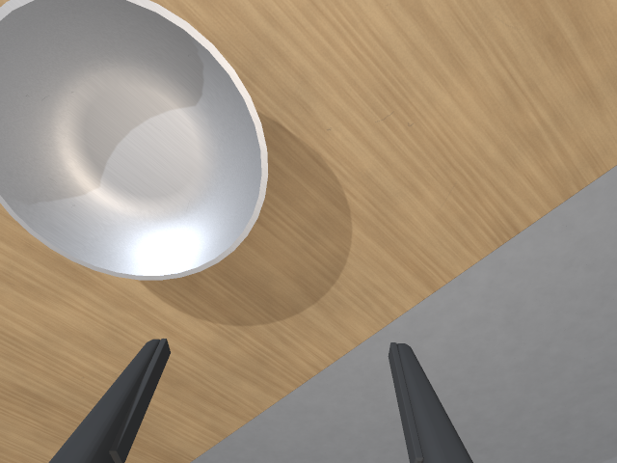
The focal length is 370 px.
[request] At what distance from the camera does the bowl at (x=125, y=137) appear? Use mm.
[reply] about 187 mm
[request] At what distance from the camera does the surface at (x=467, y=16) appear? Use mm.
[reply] about 164 mm
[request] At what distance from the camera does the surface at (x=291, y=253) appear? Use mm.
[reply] about 225 mm
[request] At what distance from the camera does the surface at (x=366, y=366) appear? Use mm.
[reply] about 1312 mm
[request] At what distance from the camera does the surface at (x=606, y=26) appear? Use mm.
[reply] about 166 mm
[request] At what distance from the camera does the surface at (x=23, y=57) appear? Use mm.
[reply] about 157 mm
